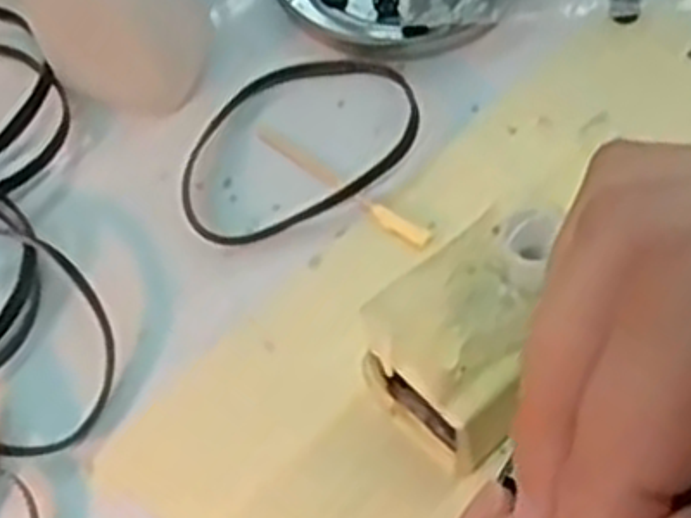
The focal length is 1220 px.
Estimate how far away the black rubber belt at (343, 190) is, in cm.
33.4
